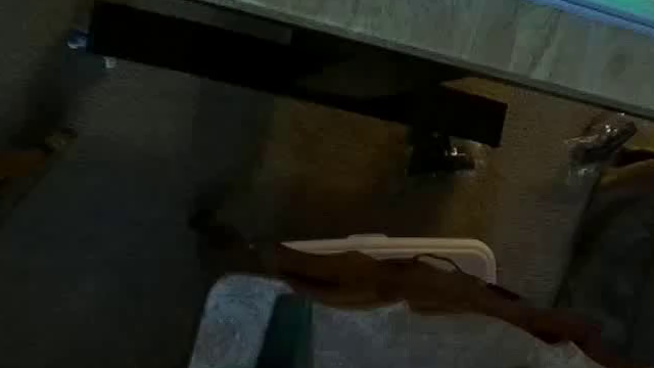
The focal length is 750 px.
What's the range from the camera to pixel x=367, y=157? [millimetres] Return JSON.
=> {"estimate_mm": 1248}
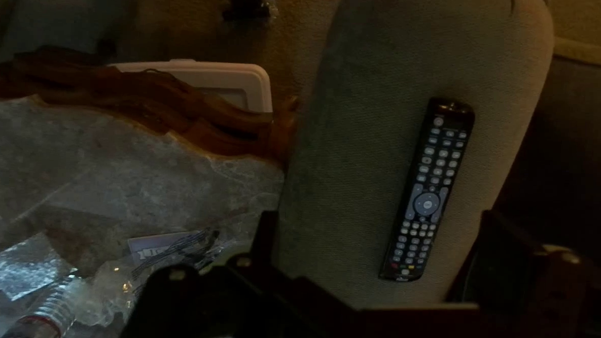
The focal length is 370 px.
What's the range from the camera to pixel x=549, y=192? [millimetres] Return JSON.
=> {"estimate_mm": 581}
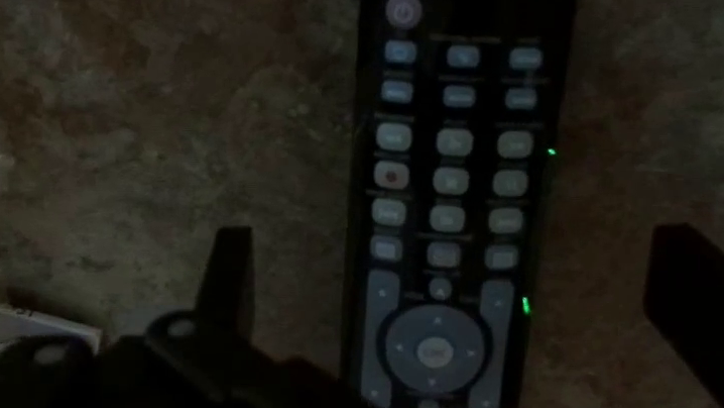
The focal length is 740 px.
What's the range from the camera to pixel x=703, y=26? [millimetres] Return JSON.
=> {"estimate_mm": 187}
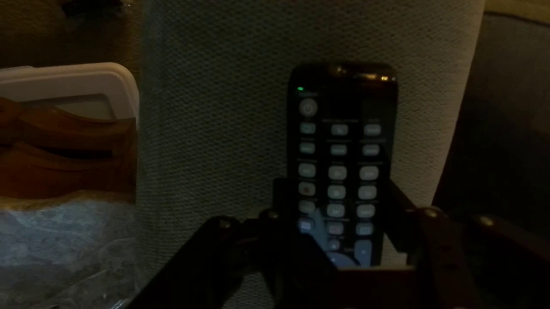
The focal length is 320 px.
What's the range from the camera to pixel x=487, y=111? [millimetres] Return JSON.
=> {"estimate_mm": 417}
